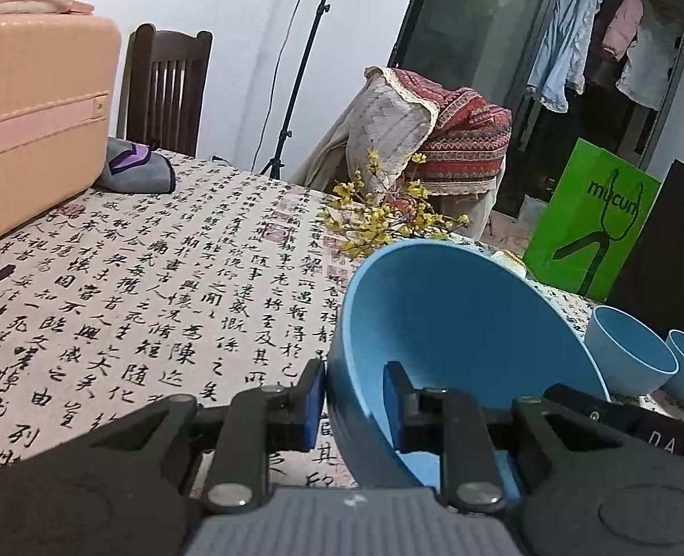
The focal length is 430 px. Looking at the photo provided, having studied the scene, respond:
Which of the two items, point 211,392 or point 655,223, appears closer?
point 211,392

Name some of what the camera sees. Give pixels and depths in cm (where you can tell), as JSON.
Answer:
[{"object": "table", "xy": [131, 285], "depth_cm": 38.7}, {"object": "large blue bowl", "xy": [450, 342], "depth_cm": 22.0}, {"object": "peach suitcase", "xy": [0, 125]}]

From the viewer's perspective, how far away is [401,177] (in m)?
1.159

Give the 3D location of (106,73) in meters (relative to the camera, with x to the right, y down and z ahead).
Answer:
(-0.301, -0.255, 0.436)

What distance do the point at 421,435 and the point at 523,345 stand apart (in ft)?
0.441

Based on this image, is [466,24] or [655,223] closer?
[655,223]

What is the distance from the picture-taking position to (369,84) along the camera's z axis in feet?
3.990

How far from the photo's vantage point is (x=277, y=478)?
0.263 meters

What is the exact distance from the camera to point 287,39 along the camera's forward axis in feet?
5.320

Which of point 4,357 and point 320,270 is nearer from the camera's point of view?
point 4,357

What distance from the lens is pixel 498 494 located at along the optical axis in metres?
0.060

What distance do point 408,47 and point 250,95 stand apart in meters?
0.806

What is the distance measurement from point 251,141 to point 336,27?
0.652 m

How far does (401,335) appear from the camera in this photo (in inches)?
8.30

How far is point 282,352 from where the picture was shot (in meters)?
0.376

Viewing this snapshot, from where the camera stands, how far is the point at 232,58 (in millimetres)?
1440

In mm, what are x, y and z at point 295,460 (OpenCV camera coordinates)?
(-33, 129, 280)

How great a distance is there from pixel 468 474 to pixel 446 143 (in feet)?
3.993
